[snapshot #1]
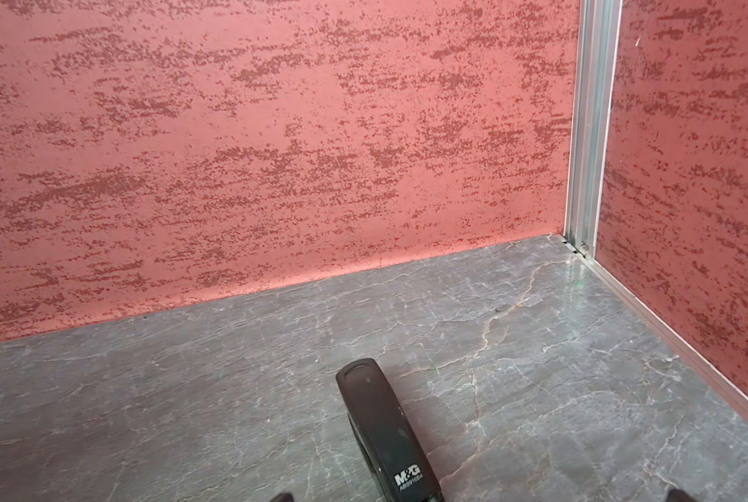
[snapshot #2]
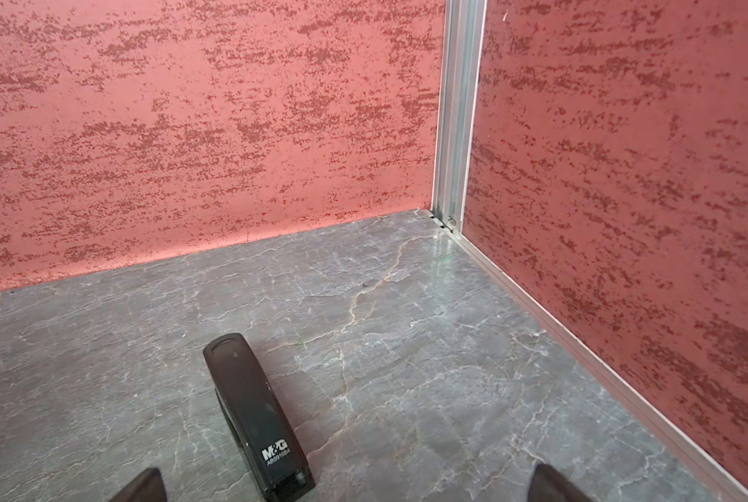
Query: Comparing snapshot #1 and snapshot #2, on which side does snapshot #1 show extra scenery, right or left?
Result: Left
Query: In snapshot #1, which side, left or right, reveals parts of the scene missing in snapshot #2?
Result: Left
